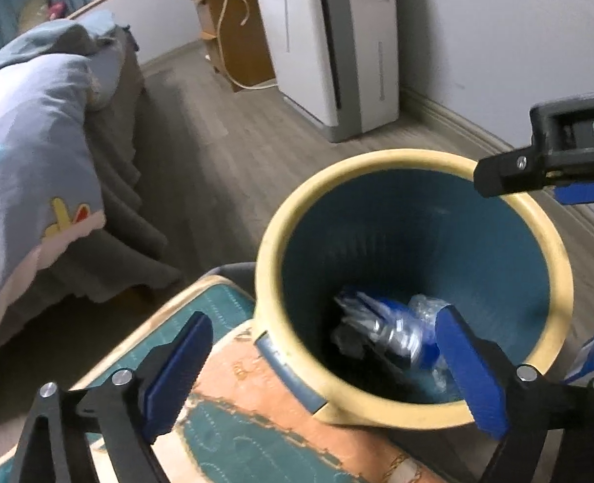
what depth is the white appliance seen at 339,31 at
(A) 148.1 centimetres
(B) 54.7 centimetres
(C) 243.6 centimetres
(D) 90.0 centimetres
B
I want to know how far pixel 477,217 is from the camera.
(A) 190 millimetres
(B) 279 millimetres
B
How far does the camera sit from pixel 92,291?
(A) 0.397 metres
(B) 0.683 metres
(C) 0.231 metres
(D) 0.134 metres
A
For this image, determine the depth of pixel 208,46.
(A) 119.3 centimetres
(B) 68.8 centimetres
A
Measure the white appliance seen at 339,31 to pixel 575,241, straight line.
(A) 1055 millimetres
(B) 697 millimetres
B
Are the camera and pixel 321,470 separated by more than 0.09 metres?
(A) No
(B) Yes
B
